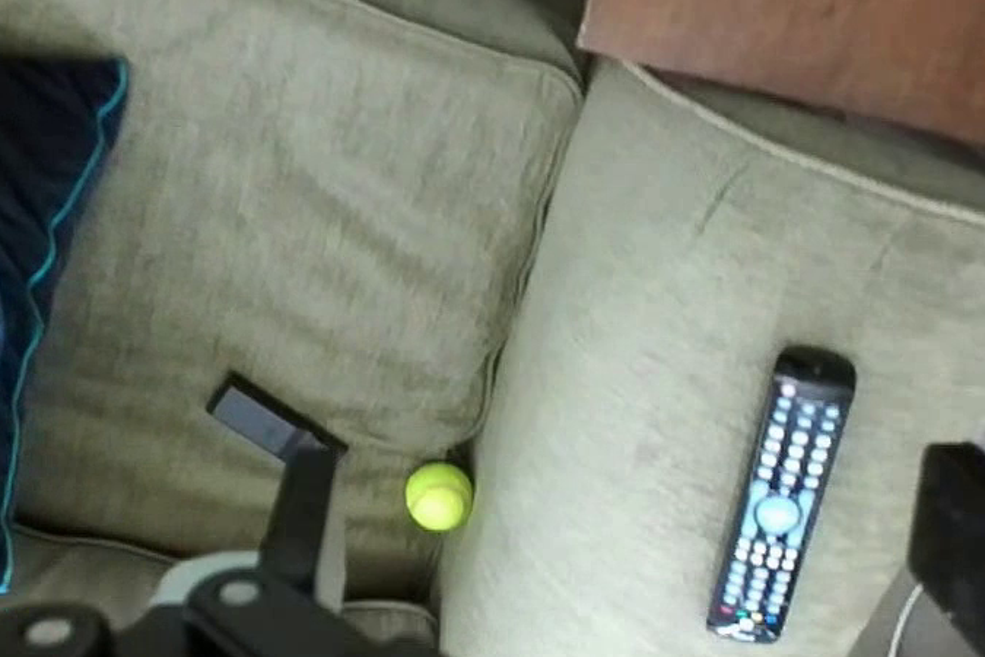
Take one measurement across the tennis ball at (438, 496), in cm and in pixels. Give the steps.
Physical span ~ 6.8 cm
Edge pixels: (438, 462), (438, 533)
Span in pixels = 533 - 462 = 71 px
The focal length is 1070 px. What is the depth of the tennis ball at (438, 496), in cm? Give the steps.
Depth = focal length * physical span / span in pixels = 1070 * 6.8 / 71 = 102.5 cm
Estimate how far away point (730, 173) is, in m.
0.682
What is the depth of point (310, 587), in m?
0.124
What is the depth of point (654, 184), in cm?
72.8
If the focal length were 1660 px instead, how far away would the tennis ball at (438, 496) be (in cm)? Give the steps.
Depth = focal length * physical span / span in pixels = 1660 * 6.8 / 71 = 159.0 cm
